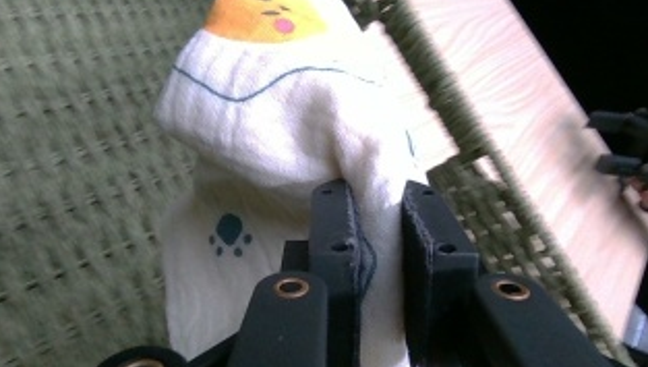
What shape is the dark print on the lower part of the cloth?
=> A paw print
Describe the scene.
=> A black gripper holds a white cloth printed with an orange patch, a wavy dark line and a paw print. Behind it is a greenish woven surface with a raised edge. Beyond that edge is a pale wood-grain surface, with a dark area and another black object at the right.
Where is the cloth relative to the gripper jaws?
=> The cloth is between the gripper jaws.
Give the depth of the spot at pixel (21, 148) relative to the camera. (Unit: cm) A rough figure will do.
=> 21
